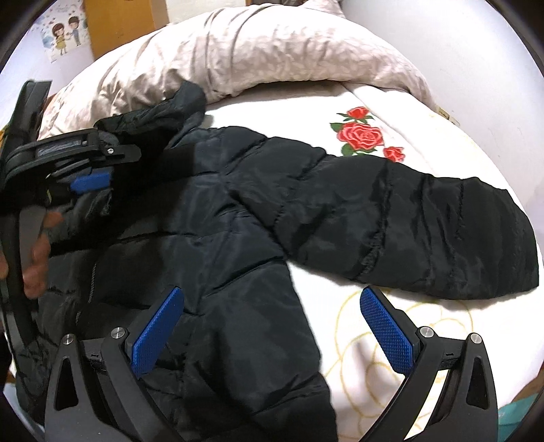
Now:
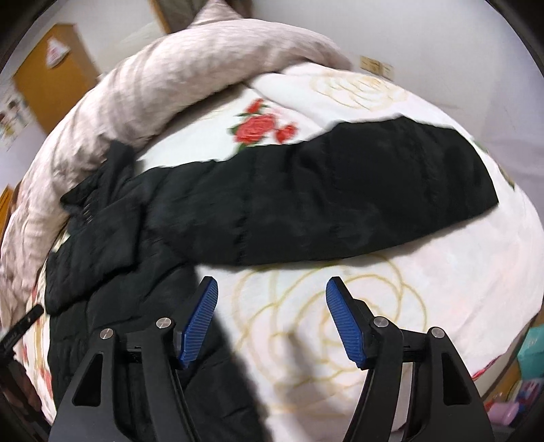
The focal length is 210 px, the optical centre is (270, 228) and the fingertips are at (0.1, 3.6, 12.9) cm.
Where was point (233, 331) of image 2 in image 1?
[328, 352]
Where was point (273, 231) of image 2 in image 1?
[405, 256]
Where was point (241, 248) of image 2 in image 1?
[364, 262]
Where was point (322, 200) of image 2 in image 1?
[445, 241]
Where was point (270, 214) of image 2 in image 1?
[405, 238]
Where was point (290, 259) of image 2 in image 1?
[408, 288]
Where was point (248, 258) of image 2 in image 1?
[367, 276]
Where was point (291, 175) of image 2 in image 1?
[422, 205]
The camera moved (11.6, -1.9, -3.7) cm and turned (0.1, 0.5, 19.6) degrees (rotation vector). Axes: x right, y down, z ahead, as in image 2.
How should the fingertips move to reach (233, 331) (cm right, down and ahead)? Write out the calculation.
Match in image 1: (328, 352)
Lens distortion: too large to triangulate
Estimated depth ≈ 18.7 cm
Right of the camera ≈ -3.7 cm
Down from the camera ≈ 10.2 cm
From the fingertips = (right, down, depth) - fingertips = (-3.7, 10.2, 18.7) - (0.1, 3.6, 12.9) = (-3.8, 6.6, 5.8) cm
Between the fingers? no
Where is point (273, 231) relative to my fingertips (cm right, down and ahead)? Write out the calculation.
Match in image 1: (405, 256)
Lens distortion: too large to triangulate
Estimated depth ≈ 19.3 cm
Right of the camera = (x - centre x) × depth / focal length = (273 - 270) × 19.3 / 210 = 0.3 cm
Down from the camera = (y - centre y) × depth / focal length = (231 - 228) × 19.3 / 210 = 0.3 cm
From the fingertips = (right, down, depth) - fingertips = (0.3, 0.3, 19.3) - (0.1, 3.6, 12.9) = (0.2, -3.3, 6.4) cm
Between the fingers? no
